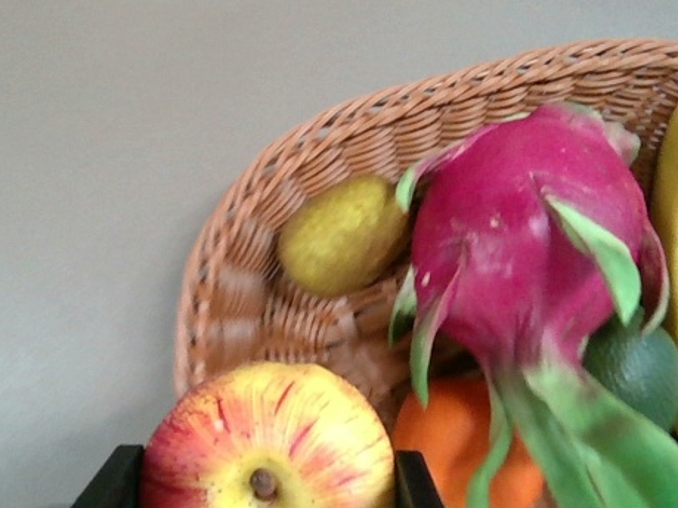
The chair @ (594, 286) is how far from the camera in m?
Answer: I can't spot any chair.
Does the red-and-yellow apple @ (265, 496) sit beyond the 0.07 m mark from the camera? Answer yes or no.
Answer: yes
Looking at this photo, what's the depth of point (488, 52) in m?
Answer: The camera is 0.344 m from point (488, 52).
